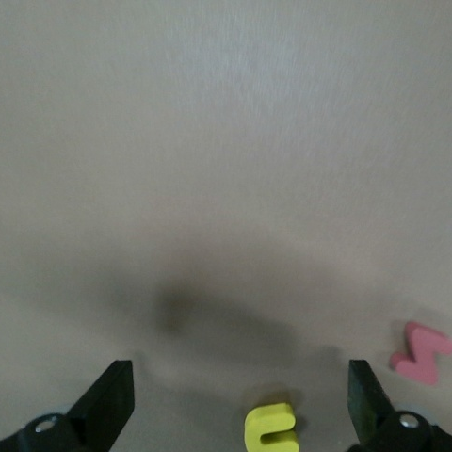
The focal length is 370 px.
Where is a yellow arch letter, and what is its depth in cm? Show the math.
Position in the image: (271, 429)
Opposite edges: (244, 427), (295, 427)
Apparent size = 295 − 244 = 51 px
Real size ≈ 2.3 cm
Distance from the camera = focal length × real size / apparent size = 370 × 2.3 / 51 = 16.7 cm
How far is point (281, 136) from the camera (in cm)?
15.2
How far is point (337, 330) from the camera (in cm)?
16.5
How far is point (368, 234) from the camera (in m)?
0.160
